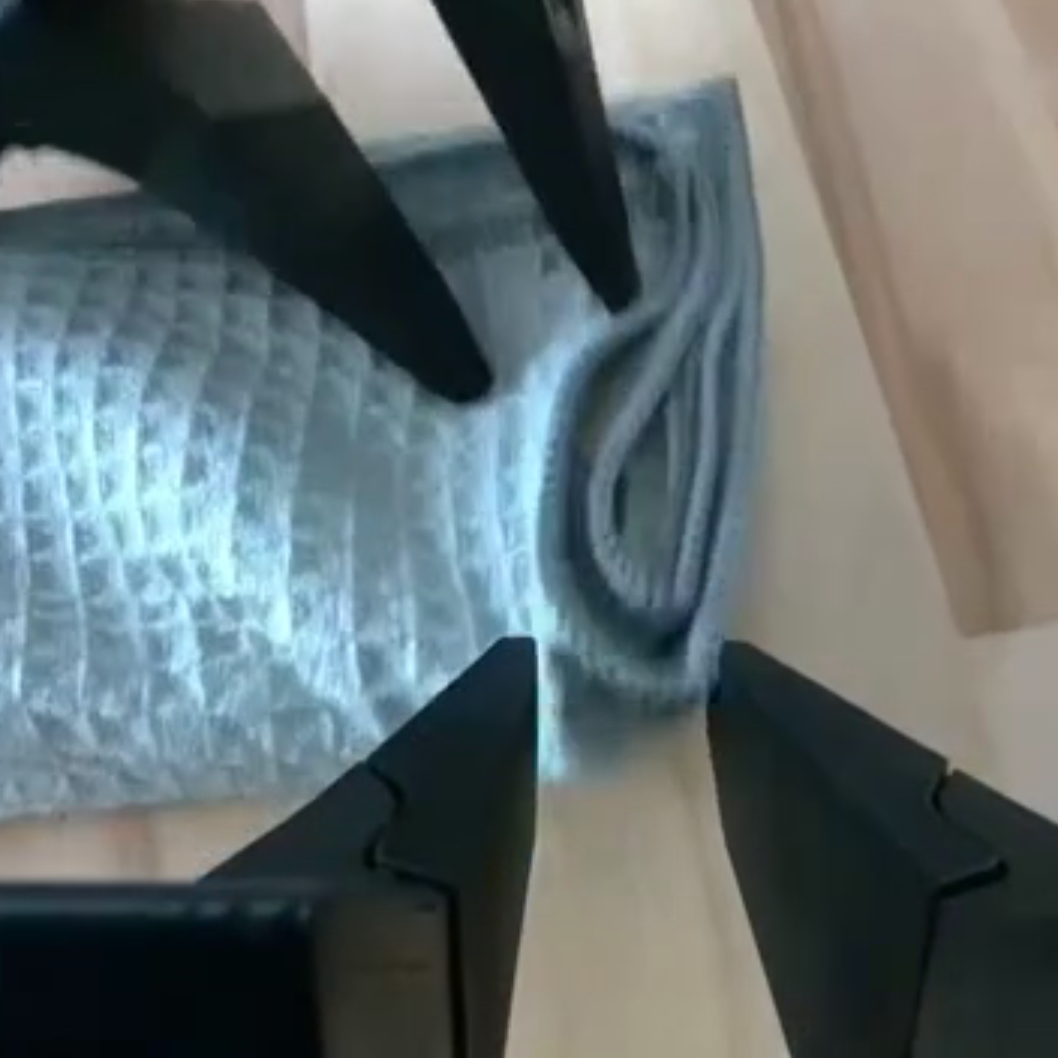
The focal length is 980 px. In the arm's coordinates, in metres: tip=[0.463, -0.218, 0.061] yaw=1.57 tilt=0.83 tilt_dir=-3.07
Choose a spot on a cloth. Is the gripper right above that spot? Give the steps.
Cloth: pixel (82, 548)
Where the gripper would land: (630, 785)
Error right in the picture ≈ -0.080 m
Error up in the picture ≈ 0.031 m
Picture right, in the arm's axes = (cos(yaw), sin(yaw)) = (cos(1.57), sin(1.57)) = (0.001, 1.000)
Picture up, in the arm's axes = (-sin(yaw), cos(yaw)) = (-1.000, 0.001)
Move = error right × picture right + error up × picture up = -0.080 × (0.001, 1.000) + 0.031 × (-1.000, 0.001) = (-0.031, -0.080) m
New position = tip + move = (0.463, -0.218) + (-0.031, -0.080) = (0.432, -0.298) m
Distance to move = √((-0.031)² + (-0.080)²) = 0.086 m
Lined up (within 0.02 m)? 0.086 ≥ 0.02, so no
